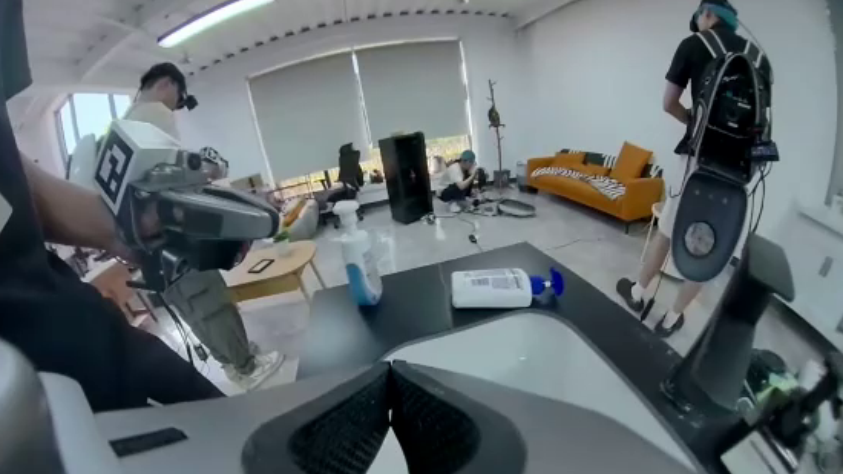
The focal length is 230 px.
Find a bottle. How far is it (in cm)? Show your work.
Location: (356, 243)
Edge pixels: (345, 201), (370, 304)
Apparent span = √((370 - 345)² + (304 - 201)²) = 106 px
True span ≈ 16.4 cm
Depth = focal length × true span / apparent span = 230 × 16.4 / 106 = 35.6 cm
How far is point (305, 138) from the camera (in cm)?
337.0
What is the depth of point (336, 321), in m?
0.363
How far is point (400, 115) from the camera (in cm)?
339.4
